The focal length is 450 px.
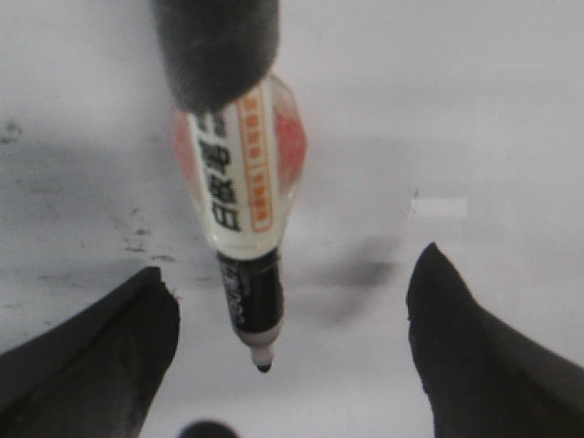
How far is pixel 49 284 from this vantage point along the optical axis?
0.456 ft

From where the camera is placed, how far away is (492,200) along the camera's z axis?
0.123m

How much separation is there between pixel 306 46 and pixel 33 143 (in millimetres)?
69

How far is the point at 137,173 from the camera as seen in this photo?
0.374 ft

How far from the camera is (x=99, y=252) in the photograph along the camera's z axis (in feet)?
0.430

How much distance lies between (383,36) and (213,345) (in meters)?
0.119

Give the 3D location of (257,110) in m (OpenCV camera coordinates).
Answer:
(-0.006, -0.015, 0.077)

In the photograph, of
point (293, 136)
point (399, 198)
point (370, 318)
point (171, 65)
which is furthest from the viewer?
point (370, 318)

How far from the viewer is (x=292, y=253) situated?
0.134 m

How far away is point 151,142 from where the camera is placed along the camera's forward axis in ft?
0.355

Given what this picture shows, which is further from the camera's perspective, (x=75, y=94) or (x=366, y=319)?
(x=366, y=319)

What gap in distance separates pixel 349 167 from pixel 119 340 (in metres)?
0.066

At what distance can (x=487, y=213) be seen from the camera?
126 mm

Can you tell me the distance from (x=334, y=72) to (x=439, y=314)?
6.0 centimetres

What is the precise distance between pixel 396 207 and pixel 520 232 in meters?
0.039

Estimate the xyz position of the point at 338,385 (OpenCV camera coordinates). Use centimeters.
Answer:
(1.8, 7.5, 18.0)

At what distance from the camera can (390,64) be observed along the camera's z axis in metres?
0.098

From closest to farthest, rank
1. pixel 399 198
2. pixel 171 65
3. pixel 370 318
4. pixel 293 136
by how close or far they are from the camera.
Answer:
pixel 171 65, pixel 293 136, pixel 399 198, pixel 370 318

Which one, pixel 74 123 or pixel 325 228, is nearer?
pixel 74 123

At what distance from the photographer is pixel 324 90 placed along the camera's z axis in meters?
0.102

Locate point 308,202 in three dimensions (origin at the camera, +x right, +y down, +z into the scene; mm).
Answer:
(4, 1, 122)

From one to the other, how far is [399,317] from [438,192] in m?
0.054

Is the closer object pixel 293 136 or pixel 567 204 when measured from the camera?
pixel 293 136
